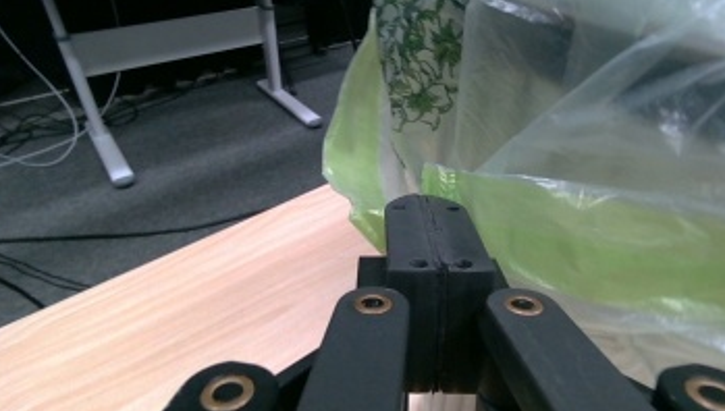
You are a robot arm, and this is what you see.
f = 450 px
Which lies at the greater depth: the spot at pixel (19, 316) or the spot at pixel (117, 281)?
The spot at pixel (19, 316)
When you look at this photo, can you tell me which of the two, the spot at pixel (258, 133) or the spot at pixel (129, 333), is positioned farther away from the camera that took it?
The spot at pixel (258, 133)
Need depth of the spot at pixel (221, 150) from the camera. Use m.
1.75 m
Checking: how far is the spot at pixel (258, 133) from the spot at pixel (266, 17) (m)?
0.51 m
